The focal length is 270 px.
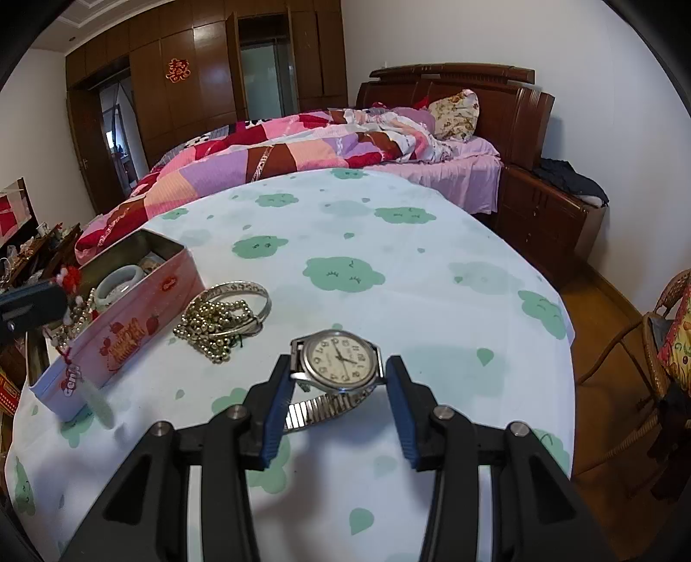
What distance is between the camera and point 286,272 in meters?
0.235

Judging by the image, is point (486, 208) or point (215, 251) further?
point (486, 208)

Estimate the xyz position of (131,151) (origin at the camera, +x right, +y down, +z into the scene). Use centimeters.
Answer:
(-352.7, -245.8, 297.1)

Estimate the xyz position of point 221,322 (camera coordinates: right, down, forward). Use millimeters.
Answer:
(-88, 21, 187)

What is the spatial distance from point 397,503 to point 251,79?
428.0 centimetres

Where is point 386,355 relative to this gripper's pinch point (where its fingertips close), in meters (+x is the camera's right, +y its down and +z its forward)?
(0.029, 0.001, 0.030)

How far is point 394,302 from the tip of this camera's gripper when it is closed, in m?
0.082

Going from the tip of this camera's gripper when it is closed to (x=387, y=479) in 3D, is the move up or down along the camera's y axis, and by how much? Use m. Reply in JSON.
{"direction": "down", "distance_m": 0.051}

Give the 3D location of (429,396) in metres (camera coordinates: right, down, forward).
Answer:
(0.034, 0.037, 0.088)

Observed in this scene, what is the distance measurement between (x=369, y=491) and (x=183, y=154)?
1288 mm

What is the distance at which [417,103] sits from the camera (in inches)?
54.70

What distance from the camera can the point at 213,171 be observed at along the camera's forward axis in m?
0.772

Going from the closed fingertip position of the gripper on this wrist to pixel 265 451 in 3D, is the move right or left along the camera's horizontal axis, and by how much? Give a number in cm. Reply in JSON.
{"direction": "left", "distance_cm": 2.2}

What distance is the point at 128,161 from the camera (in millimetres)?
2986

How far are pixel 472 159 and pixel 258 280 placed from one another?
1290 mm

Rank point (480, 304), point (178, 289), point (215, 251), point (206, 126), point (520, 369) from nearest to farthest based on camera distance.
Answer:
point (520, 369)
point (480, 304)
point (178, 289)
point (215, 251)
point (206, 126)

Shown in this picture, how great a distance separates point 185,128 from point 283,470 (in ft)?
11.324

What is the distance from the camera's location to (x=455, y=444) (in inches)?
2.40

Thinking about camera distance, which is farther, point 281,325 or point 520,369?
point 281,325

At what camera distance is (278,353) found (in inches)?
6.71

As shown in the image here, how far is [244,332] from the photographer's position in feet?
0.601

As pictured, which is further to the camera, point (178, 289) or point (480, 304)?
point (178, 289)

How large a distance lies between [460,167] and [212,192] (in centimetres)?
104.3

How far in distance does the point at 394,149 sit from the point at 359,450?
1140 millimetres

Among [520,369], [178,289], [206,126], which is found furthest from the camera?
[206,126]

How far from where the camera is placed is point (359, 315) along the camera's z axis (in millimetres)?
188

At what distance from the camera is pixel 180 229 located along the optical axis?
1.105 feet
